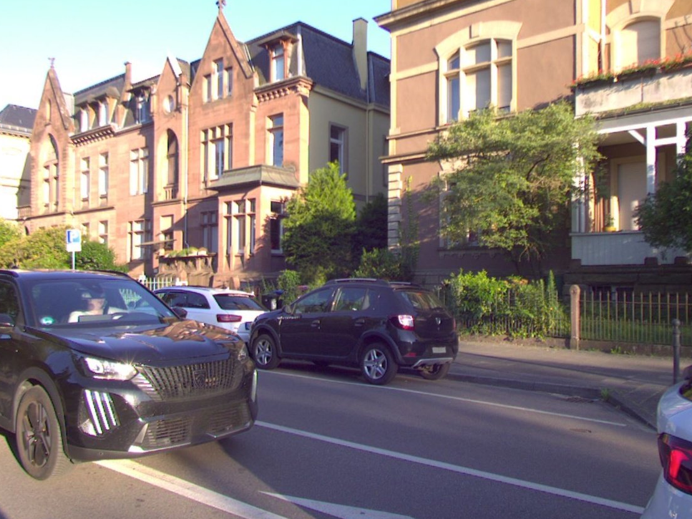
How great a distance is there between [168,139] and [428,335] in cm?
2712

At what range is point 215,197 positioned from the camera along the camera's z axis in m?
30.4

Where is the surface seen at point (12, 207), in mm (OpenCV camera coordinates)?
(-28320, -4321, 52401)

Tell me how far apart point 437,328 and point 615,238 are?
9421 millimetres

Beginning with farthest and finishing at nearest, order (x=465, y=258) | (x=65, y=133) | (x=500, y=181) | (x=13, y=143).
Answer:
(x=13, y=143) > (x=65, y=133) > (x=465, y=258) > (x=500, y=181)

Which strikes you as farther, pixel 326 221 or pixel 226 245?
pixel 226 245

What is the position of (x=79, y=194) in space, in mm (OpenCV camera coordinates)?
(-17176, -4041, 39816)

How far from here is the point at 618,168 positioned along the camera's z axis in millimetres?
18863

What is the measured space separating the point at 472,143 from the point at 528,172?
172 centimetres

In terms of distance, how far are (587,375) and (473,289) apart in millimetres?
5053

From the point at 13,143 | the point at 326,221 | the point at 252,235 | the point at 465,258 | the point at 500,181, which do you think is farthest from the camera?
the point at 13,143

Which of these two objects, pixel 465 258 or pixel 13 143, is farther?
pixel 13 143

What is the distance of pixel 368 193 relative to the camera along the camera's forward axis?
3097 cm

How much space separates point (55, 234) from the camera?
1353 inches

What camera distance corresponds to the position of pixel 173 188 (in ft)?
108

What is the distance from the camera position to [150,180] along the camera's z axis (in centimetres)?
3472

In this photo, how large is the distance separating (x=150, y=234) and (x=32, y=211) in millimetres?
13878

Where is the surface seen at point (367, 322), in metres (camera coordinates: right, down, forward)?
(0.34, 0.96, 9.67)

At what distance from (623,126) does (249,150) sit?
56.2ft

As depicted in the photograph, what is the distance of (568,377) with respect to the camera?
1020 cm

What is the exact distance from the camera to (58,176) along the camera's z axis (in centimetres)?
4060

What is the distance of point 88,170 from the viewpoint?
1533 inches
